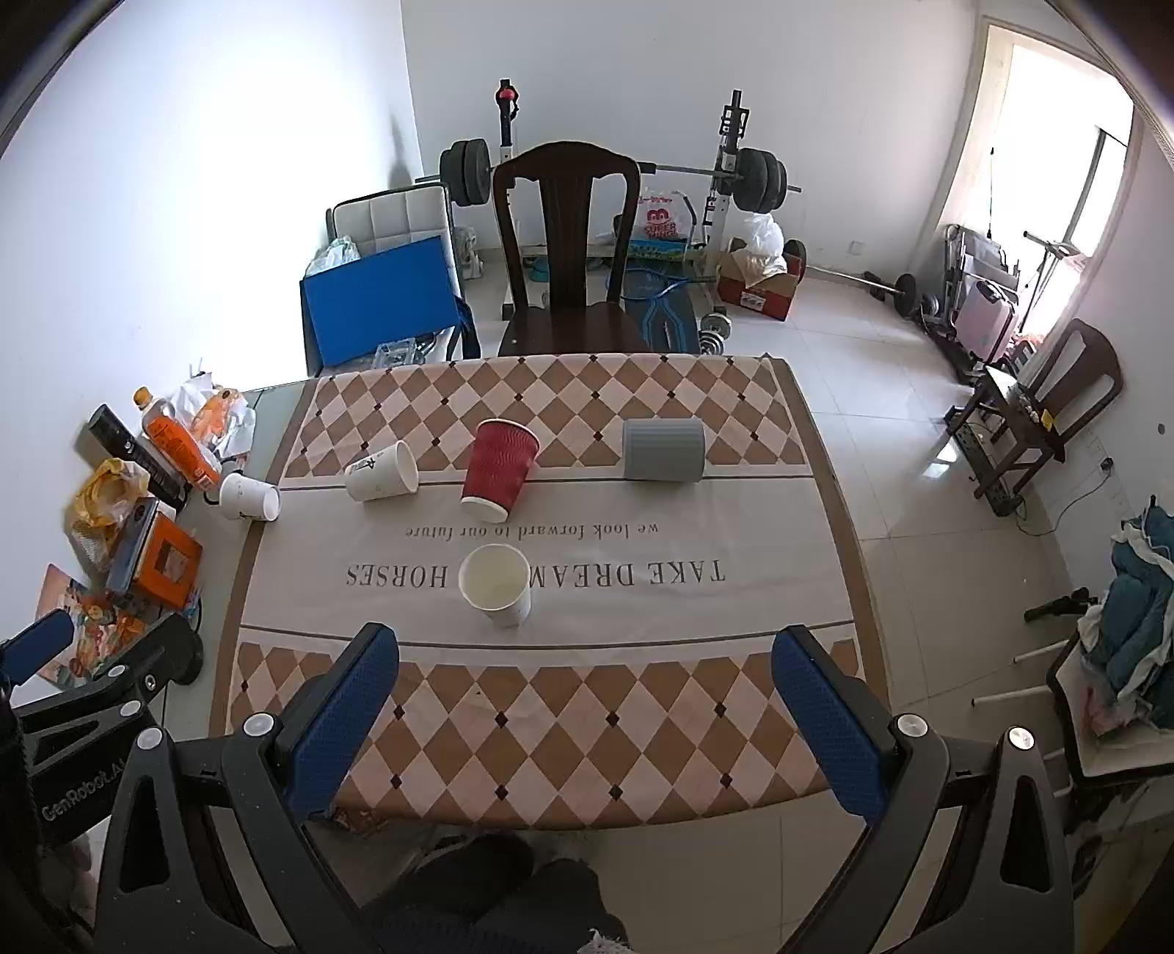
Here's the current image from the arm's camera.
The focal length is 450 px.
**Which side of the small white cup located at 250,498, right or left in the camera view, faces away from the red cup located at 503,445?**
left

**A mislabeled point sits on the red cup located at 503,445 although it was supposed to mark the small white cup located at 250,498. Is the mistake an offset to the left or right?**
right

